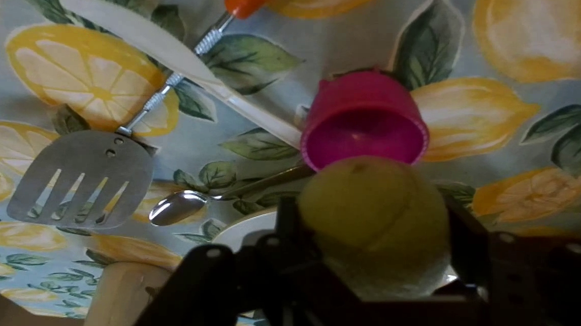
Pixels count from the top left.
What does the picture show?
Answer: It shows a black gripper holding a round yellowish-green object over a lemon-print tablecloth with utensils and a pink cup-like object on it.
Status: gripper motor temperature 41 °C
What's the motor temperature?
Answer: 41 °C
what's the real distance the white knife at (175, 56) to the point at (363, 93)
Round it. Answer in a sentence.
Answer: The distance separating the white knife at (175, 56) and the point at (363, 93) is roughly 8 centimeters.
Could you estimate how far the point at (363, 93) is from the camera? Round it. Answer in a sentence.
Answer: The distance from the camera to the point at (363, 93) is 16 centimeters.
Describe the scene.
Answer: A black gripper holds a round, yellowish-green object above a table covered with a lemon-patterned cloth. A pink cup-like object, a metal spoon, a white utensil and a slotted spatula lie on the cloth. Part of a pale, rounded object shows at the lower left.
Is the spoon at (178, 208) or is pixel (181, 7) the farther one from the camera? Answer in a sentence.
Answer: Comparing the spoon at (178, 208) with pixel (181, 7), the object at greater depth is the spoon at (178, 208).
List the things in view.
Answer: A slotted spatula, a spoon, a white utensil, a pink cup-like object, a round yellowish-green object, a black gripper and a lemon-print tablecloth are in view.
